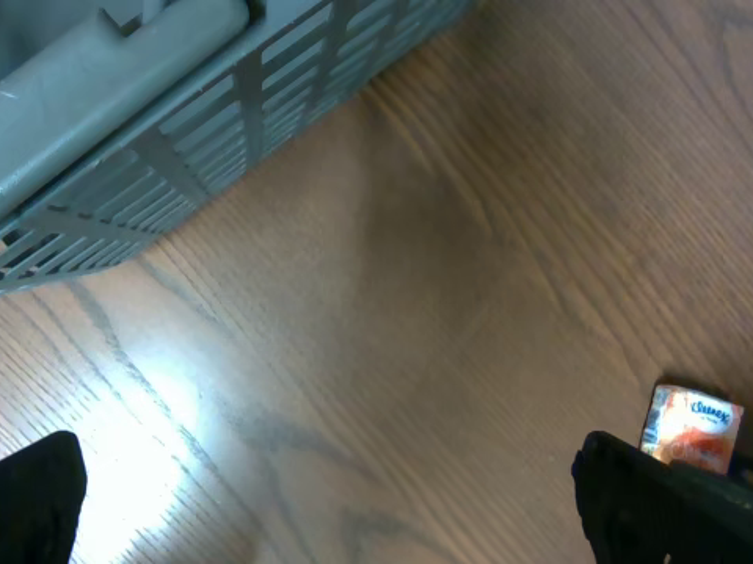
Report the grey basket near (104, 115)'s offset above or below the gripper's aim line in the gripper's own frame.
The TCP, moving up or down in the tool frame to center on the grey basket, needs to go 56 mm up.

How far forward until the jaws are level with the orange packet?
Along the tool axis, the orange packet sits beyond the tool tip by 202 mm.

What lateral offset separates the orange packet from the gripper's fingertips?
Compared with the fingertips, the orange packet sits off to the side by 255 mm to the right.

sideways move needed to align with the grey basket?
The off-center distance of the grey basket from the gripper centerline is 48 mm to the left.

Along the gripper's pointing direction, how far is the fingertip plane from the grey basket?
The gripper's remaining advance to be level with the grey basket is 46 mm.

